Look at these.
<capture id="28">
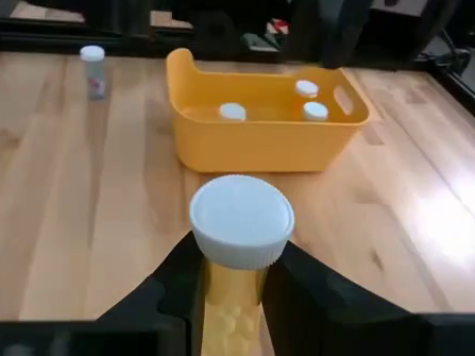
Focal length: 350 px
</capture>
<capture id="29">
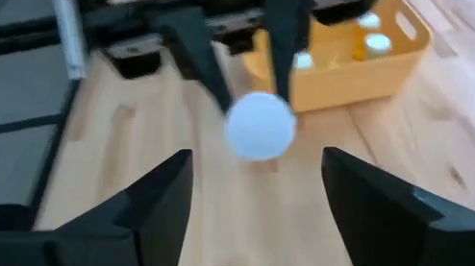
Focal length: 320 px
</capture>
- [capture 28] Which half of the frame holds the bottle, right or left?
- left
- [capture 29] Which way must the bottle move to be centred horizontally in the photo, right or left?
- left
